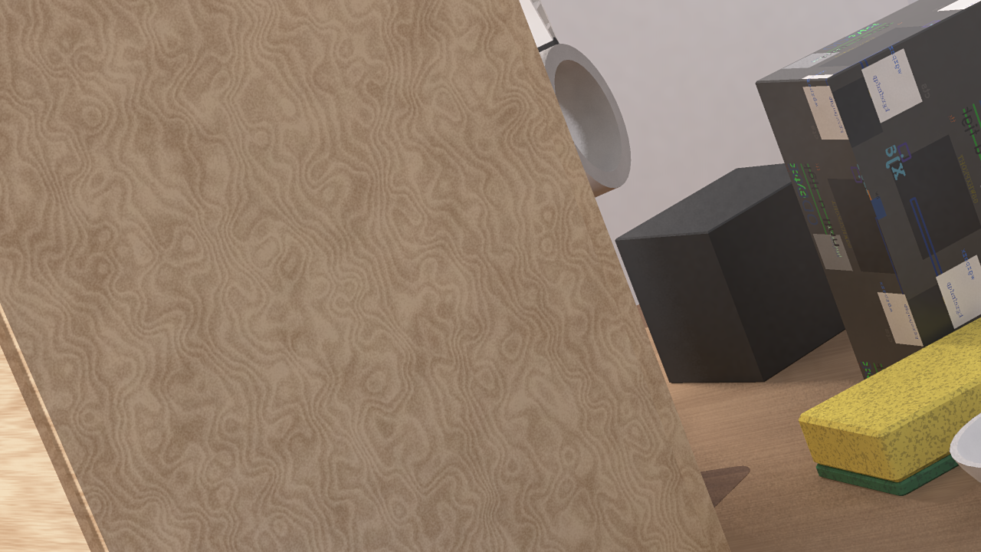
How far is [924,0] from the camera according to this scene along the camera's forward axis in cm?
133.5

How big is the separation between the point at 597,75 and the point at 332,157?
815 millimetres

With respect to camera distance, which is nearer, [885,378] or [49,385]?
[49,385]

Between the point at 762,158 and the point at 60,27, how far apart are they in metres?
3.91

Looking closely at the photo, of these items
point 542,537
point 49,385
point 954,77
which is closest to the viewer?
point 49,385

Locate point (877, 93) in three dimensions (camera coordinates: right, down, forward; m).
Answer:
(0.169, -0.080, 1.263)

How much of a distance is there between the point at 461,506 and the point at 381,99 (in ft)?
0.50

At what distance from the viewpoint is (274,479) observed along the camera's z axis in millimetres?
1020

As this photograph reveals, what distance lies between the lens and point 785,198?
1.43 meters

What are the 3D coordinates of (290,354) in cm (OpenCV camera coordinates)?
(-7.1, 2.8, 102.7)

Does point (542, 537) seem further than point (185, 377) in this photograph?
Yes

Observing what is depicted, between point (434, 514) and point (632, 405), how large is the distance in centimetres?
10.5

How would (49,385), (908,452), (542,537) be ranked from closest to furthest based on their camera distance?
(49,385) < (542,537) < (908,452)

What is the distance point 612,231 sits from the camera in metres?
4.77

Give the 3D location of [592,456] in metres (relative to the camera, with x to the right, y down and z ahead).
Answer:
(0.039, 0.070, 1.111)

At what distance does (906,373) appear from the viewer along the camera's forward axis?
1247 millimetres

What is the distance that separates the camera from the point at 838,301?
1326mm

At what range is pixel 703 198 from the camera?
1.47m

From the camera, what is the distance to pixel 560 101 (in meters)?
1.85

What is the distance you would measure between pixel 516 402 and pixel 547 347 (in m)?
0.03

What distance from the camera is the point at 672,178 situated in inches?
188.67

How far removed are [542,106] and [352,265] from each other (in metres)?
0.12
